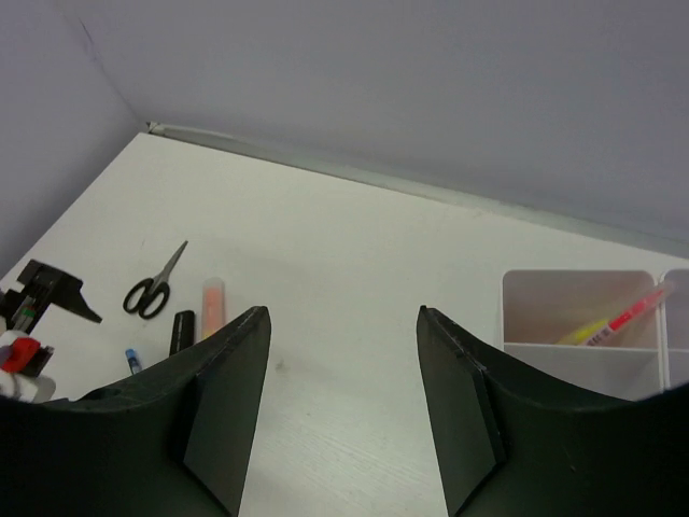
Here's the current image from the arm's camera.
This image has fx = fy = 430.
[request] Judging from the image, how far is the point at (340,346) from the point at (320,399)? In cm, please. A rough figure will do. Spell it out.
[reply] six centimetres
[request] Judging from the image, how far is the point at (627,125) from the point at (440,407)? In cm, please. A rough figure will do. Spell it out.
[reply] thirty-seven centimetres
[request] Judging from the image, how far is the point at (360,361) from the point at (259,255)? In cm, please. A rough figure will do. Spell it out.
[reply] nineteen centimetres
[request] Check if the point at (320,399) is closer to camera than the point at (440,407).
[reply] no
[request] In this image, which is closer: the point at (627,125) or the point at (576,182)?
[reply] the point at (627,125)
[request] Is the point at (360,361) located more distant from the camera compared to the point at (259,255)?
[reply] no
[request] What's the depth to the point at (340,346)? In cm, please. A rough figure will do. Spell it out.
[reply] forty-four centimetres
